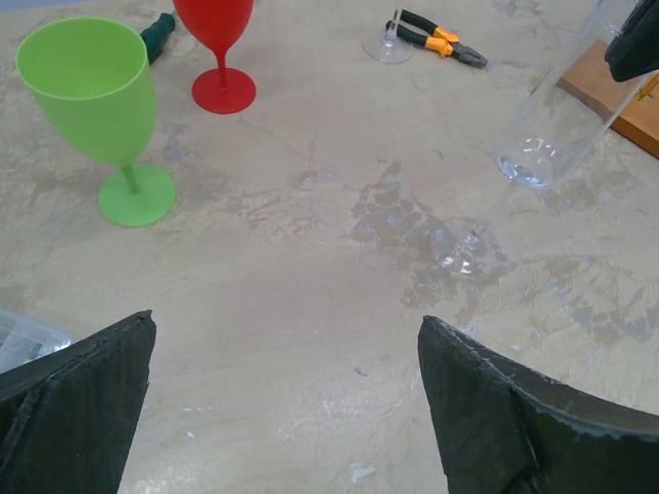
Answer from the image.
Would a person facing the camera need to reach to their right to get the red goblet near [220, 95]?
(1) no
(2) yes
2
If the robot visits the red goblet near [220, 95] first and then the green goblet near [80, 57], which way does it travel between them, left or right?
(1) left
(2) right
1
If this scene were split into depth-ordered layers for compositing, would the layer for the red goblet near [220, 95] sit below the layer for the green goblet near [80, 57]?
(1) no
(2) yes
2
